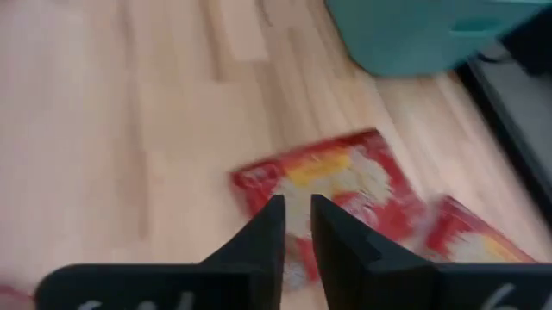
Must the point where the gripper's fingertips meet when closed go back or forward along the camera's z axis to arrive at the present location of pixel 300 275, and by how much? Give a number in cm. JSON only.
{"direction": "forward", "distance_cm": 9.0}

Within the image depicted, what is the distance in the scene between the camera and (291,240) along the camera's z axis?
208mm

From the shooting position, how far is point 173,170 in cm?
22.8

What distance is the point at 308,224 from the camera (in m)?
0.216

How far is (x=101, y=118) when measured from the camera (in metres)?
0.233

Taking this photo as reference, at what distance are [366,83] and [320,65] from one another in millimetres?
58

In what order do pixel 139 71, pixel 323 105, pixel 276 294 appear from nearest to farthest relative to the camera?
pixel 276 294, pixel 139 71, pixel 323 105

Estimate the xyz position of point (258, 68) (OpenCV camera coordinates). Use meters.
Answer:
(-0.017, -0.093, 0.294)

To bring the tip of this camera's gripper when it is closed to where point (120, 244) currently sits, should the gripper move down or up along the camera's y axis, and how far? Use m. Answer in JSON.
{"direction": "down", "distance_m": 0.044}

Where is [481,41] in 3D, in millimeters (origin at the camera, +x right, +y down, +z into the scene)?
(221, -123, 295)

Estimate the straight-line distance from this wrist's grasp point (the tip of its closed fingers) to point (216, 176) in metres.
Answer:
0.139

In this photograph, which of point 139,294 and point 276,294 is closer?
point 139,294

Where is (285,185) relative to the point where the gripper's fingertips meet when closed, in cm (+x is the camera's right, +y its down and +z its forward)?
(-0.2, 0.5, 11.8)

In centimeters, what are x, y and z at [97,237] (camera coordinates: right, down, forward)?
(-12.5, 5.7, 19.5)

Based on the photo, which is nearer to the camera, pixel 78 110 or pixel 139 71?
pixel 78 110

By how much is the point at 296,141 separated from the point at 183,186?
0.361 ft

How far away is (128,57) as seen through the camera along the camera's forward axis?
263 millimetres

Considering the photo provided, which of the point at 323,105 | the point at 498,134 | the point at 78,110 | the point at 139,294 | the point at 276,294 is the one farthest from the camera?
the point at 498,134

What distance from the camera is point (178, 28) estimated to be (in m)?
0.292

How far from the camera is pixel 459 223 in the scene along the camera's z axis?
0.251 m

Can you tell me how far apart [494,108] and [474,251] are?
7.66 inches

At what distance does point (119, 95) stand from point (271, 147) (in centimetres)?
14.2

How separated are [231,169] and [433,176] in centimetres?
20.8

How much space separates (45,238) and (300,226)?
17.8 cm

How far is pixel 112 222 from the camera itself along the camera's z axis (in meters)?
0.201

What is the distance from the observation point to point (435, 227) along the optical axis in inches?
9.70

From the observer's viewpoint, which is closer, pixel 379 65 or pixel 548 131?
pixel 379 65
